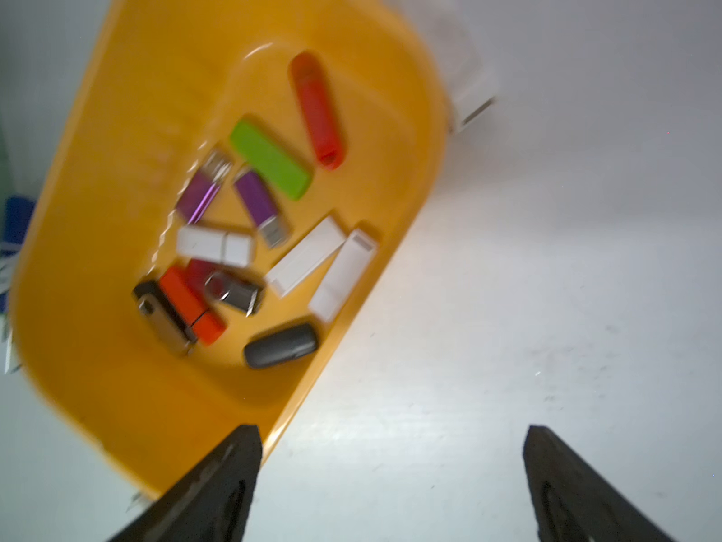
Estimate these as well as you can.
Give the depth of the point at (32, 452) relative to the camera. [cm] Roughly is fine.
Looking through the camera, the point at (32, 452) is about 28 cm away.
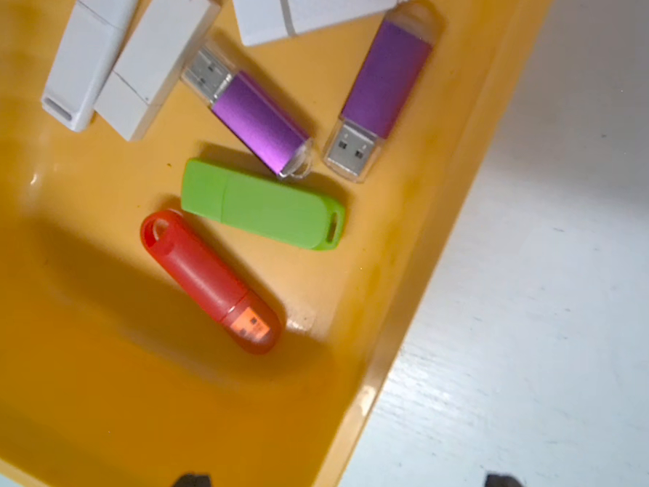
Give the depth of the point at (514, 331) relative to the camera. [cm] Roughly is fine.
Looking through the camera, the point at (514, 331) is about 17 cm away.
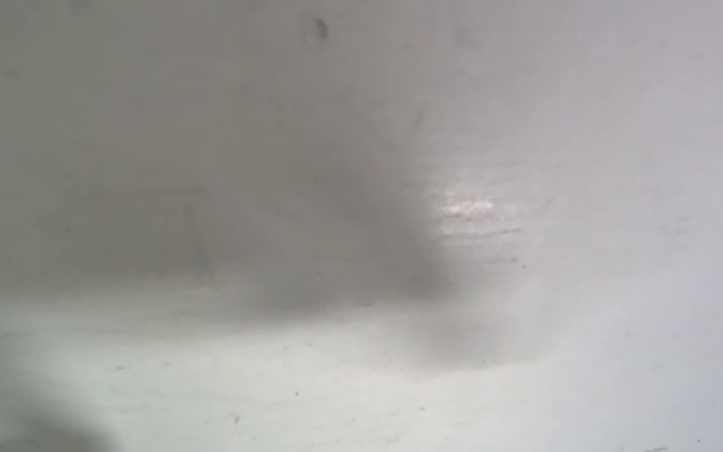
Give the depth of the point at (97, 241) relative to the camera. [cm] Roughly is fine.
Looking through the camera, the point at (97, 241) is about 7 cm away.
